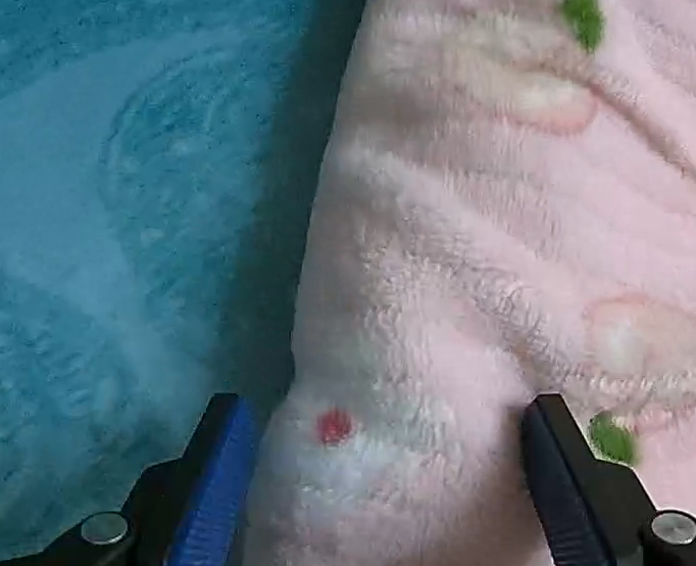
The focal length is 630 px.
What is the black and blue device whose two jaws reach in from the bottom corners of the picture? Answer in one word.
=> Gripper
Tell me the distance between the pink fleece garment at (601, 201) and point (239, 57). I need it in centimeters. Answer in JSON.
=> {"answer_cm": 12.9}
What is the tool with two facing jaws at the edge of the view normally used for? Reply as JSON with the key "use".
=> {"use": "grasping and holding objects"}
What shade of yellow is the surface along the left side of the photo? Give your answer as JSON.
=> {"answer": "The surface along the left side is not yellow; it is blue."}
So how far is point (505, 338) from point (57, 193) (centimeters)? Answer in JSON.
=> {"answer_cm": 13.1}
